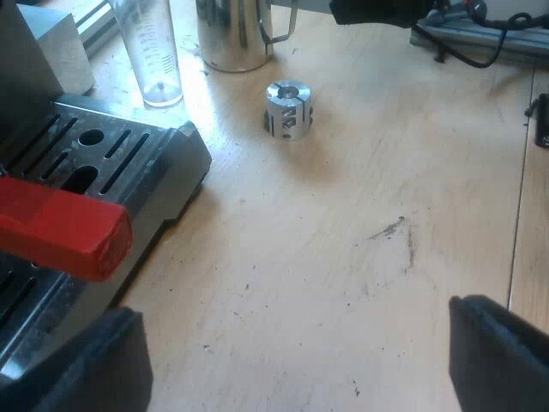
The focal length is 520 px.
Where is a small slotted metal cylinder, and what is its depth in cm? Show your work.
Position in the image: (288, 116)
Edges: (288, 139), (290, 80)
Size in pixels = sqrt((290 - 288)^2 + (139 - 80)^2) = 59 px
True size: about 5.3 cm
Distance from the camera = focal length * true size / size in pixels = 520 * 5.3 / 59 = 46.7 cm
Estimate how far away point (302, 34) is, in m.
0.598
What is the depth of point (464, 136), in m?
0.478
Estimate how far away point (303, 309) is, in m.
0.362
